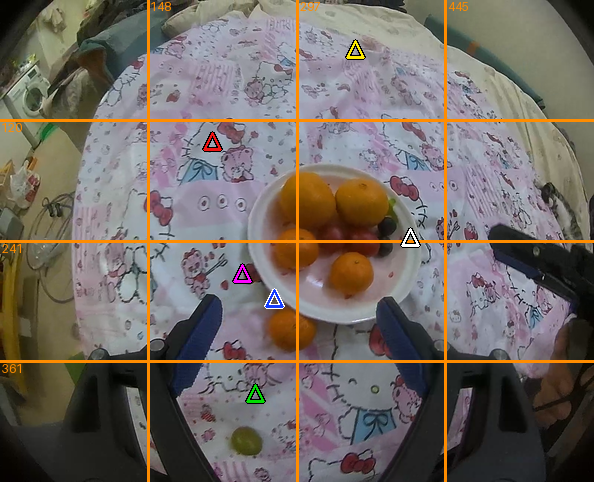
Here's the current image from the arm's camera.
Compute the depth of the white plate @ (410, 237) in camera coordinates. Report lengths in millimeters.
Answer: 254 millimetres
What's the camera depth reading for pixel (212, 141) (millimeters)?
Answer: 289 millimetres
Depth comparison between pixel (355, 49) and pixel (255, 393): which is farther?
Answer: pixel (355, 49)
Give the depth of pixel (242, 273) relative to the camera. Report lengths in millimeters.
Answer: 229 millimetres
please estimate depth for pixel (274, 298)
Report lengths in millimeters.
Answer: 225 millimetres
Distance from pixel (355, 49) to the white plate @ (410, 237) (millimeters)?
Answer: 603 millimetres
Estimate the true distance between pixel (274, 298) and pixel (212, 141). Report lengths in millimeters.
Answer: 232 millimetres
